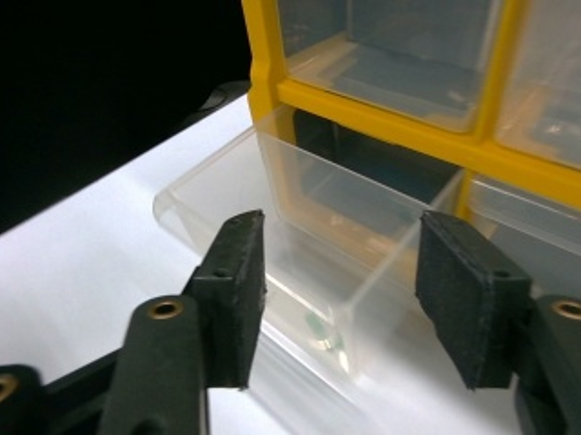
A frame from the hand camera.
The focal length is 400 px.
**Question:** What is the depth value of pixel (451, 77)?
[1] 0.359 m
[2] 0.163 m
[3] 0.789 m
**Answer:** [2] 0.163 m

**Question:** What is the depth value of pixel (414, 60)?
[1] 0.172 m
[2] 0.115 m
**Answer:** [1] 0.172 m

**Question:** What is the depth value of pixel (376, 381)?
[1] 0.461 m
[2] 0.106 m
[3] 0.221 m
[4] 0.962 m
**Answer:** [3] 0.221 m

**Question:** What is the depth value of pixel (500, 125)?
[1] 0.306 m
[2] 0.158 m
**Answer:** [2] 0.158 m

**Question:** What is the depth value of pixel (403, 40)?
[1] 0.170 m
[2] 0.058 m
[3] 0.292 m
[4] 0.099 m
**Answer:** [1] 0.170 m

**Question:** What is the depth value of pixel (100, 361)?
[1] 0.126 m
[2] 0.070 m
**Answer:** [2] 0.070 m

